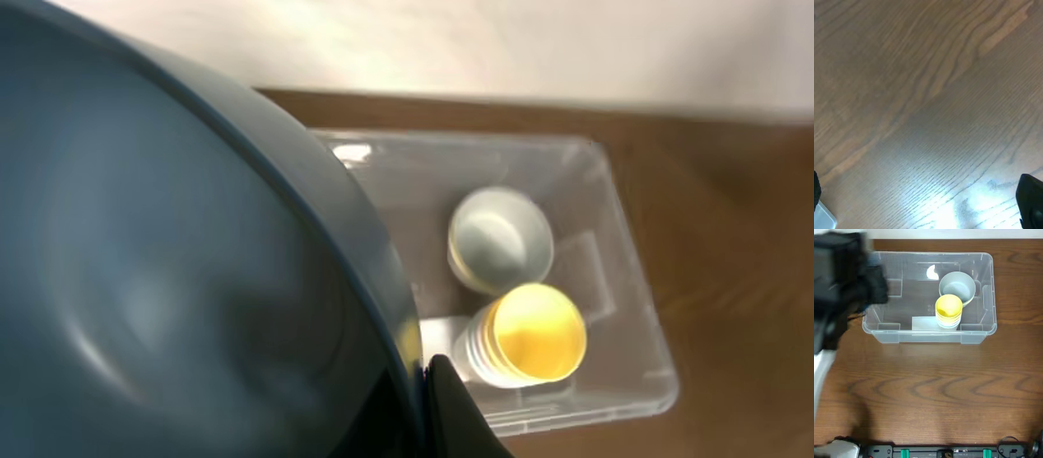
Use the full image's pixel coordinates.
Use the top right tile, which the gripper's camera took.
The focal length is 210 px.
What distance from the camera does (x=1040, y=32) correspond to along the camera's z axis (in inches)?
13.85

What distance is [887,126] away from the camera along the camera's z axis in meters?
0.363

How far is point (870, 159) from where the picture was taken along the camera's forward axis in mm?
370

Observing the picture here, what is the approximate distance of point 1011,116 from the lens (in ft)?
1.202

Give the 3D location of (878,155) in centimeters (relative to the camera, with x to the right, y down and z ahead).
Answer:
(-9.1, 7.4, 36.9)

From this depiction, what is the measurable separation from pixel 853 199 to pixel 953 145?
0.213 m

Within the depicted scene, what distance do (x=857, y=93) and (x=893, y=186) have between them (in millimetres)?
182

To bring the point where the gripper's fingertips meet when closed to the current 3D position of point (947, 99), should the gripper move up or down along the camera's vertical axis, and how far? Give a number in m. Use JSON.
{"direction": "up", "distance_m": 0.060}

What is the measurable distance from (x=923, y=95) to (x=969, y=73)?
8.6cm

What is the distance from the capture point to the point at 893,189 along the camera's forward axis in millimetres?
377

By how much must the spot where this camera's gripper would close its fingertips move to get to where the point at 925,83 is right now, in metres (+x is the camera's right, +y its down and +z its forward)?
(0.000, -0.088, 0.261)

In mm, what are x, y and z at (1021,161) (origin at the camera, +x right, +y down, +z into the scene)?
(163, 84, 376)

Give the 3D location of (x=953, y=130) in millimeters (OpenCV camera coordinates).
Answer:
(42, 27, 367)

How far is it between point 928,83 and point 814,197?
11.29 inches

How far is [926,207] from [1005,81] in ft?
0.878

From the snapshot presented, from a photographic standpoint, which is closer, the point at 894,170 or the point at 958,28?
the point at 958,28

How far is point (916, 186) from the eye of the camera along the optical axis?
378 mm

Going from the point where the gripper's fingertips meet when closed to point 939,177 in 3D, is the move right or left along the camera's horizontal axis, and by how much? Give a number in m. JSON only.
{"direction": "right", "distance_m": 0.025}

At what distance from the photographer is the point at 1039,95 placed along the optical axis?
0.364m

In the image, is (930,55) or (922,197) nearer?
(930,55)

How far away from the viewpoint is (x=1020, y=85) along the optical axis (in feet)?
1.183

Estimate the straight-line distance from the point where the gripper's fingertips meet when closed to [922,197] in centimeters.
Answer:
30.9

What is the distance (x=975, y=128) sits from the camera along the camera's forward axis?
1.205 ft

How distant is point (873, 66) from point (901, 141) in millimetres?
140
